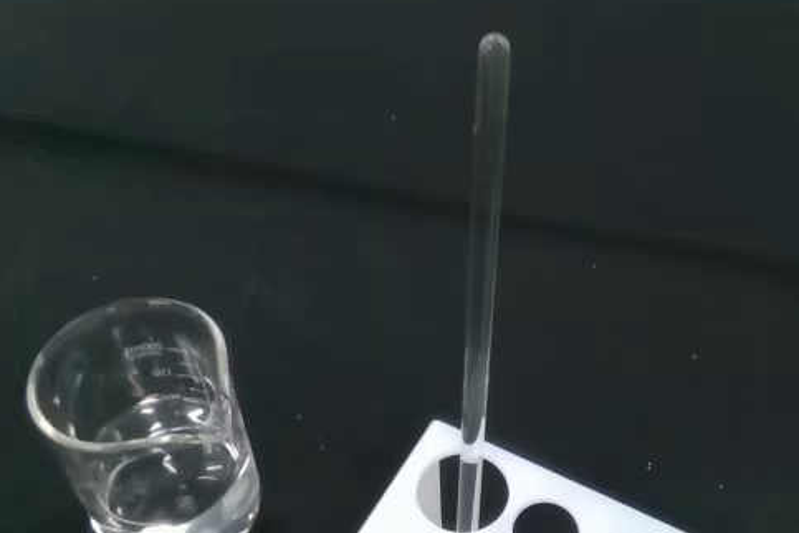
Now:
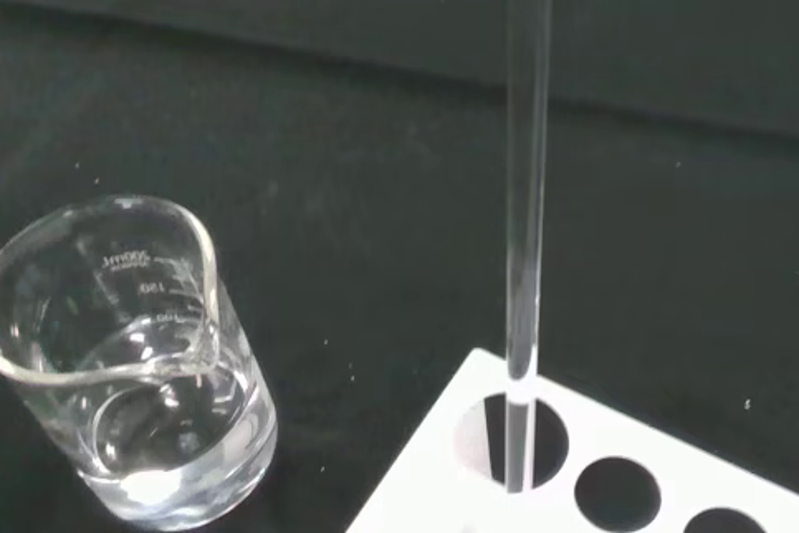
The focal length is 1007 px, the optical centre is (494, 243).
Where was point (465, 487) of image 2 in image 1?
[427, 528]
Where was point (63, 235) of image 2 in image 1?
[100, 327]
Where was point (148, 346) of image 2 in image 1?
[156, 421]
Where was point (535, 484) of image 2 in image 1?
[481, 525]
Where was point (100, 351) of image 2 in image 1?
[115, 423]
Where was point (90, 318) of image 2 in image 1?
[112, 396]
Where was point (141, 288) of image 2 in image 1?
[153, 373]
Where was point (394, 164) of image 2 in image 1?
[355, 266]
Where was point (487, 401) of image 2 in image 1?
[442, 461]
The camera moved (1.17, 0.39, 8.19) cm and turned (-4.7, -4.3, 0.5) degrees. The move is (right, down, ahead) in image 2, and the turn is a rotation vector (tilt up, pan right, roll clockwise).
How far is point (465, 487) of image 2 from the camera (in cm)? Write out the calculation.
Match in image 1: (427, 528)
Lens distortion: small
With the camera's turn undone = (427, 528) rotated by (4.7, 4.3, -0.5) degrees = (505, 440)
Disparity in y = 440 − 487 = -47 px
Pixels from centre = 440 − 243 = 197 px
Depth = (focal length × move down − pixels from centre × move ahead) ÷ disparity = (1007 × 0.39 − 197 × 8.19) ÷ (-47) = (392.73 − 1613.43) ÷ (-47) = -1220.7 ÷ (-47) = 26.0 cm
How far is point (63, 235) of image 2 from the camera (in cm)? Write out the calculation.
Match in image 1: (100, 327)
Lens distortion: small
With the camera's turn undone = (100, 327) rotated by (4.7, 4.3, -0.5) degrees = (186, 246)
Disparity in x = 186 − 63 = 123 px
Pixels from centre = 186 − 494 = -308 px
Depth = (focal length × move right − pixels from centre × move ahead) ÷ disparity = (1007 × 1.17 − (-308) × 8.19) ÷ 123 = (1178.19 − (-2522.52)) ÷ 123 = 3700.71 ÷ 123 = 30.1 cm
